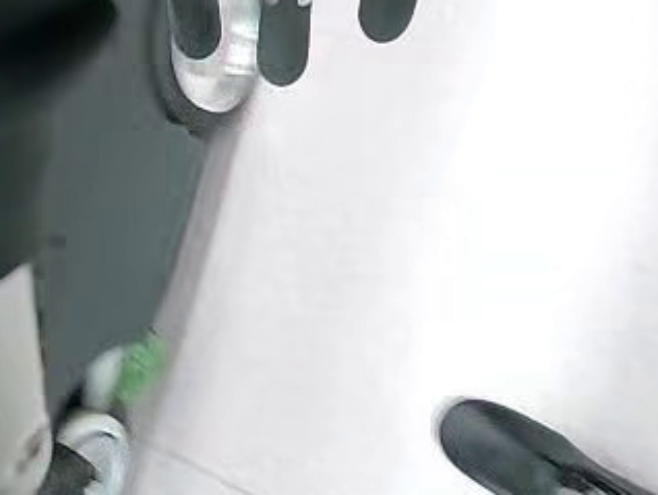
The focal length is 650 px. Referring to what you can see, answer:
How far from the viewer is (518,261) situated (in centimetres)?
65.4

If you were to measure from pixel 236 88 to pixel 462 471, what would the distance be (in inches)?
16.96

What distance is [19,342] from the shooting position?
71 millimetres

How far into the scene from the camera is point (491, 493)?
0.656 meters

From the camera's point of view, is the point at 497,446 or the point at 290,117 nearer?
the point at 497,446

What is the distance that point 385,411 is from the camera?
681 millimetres

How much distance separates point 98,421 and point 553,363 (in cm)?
44.6

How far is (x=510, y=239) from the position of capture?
65.6 cm

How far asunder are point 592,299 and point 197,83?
0.409 m

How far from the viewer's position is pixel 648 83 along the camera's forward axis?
63.1 centimetres

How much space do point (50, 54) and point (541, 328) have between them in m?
0.634

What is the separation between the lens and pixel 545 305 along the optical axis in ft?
2.124

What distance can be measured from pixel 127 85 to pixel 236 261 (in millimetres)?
250

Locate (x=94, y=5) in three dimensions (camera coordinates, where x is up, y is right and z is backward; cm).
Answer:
(2.4, -2.3, -6.0)

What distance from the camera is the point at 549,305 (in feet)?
2.123

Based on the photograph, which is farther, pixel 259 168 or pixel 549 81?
pixel 259 168

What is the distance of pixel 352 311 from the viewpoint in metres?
0.692

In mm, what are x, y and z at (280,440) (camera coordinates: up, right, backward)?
(-202, -53, -709)

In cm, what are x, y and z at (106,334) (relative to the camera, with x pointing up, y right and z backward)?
(-9.1, -22.8, -65.4)

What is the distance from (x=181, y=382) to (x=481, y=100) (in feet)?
1.435
